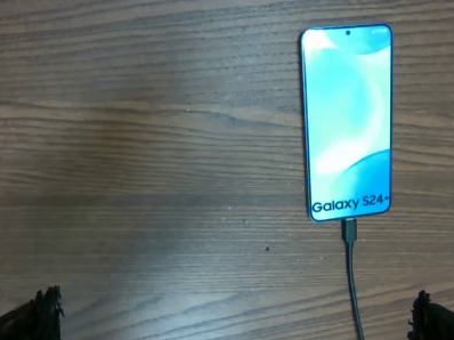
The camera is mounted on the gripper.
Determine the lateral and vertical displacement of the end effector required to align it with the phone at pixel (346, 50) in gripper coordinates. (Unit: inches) right 3.3 inches and up 1.6 inches
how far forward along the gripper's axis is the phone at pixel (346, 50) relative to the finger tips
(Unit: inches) 9.4 inches
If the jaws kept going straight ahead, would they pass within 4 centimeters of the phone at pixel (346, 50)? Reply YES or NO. NO
